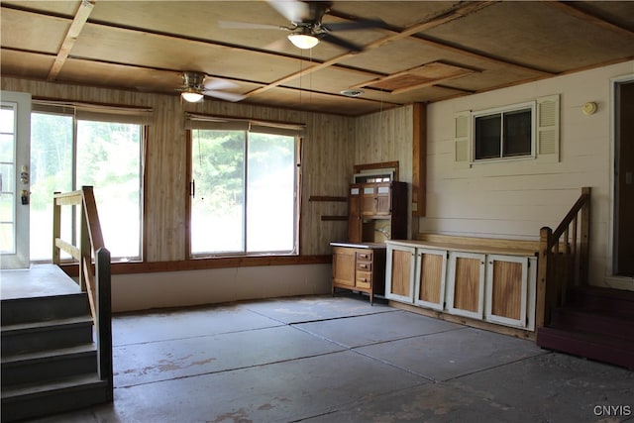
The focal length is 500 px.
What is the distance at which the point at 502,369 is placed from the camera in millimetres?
4180

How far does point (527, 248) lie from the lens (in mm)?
5664

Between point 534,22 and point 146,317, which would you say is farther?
point 146,317

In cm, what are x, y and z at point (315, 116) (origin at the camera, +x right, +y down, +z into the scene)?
(-2, -149, 778)

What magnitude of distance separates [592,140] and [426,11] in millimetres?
2620

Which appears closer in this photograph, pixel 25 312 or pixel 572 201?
pixel 25 312

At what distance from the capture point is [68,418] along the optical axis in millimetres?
3158

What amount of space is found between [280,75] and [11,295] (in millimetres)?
3510

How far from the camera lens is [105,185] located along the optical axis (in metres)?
6.24

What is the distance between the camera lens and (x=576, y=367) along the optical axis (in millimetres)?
4234

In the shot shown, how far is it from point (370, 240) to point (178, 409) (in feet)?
16.0

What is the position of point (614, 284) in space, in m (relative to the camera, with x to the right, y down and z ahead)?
(2.99, 0.74, 5.01)

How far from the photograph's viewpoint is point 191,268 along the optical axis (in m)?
6.73

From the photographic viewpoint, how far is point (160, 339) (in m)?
4.96

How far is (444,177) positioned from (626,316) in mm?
2859

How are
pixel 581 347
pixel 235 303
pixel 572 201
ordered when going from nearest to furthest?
1. pixel 581 347
2. pixel 572 201
3. pixel 235 303

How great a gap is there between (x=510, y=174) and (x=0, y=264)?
18.6ft

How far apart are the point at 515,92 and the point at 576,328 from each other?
9.20ft

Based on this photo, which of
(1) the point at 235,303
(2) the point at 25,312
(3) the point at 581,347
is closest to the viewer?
(2) the point at 25,312

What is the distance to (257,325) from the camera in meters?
5.61

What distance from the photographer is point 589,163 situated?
5223 millimetres

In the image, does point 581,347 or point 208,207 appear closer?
point 581,347

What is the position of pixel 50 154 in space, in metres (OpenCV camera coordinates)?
(-3.15, -0.68, 5.87)
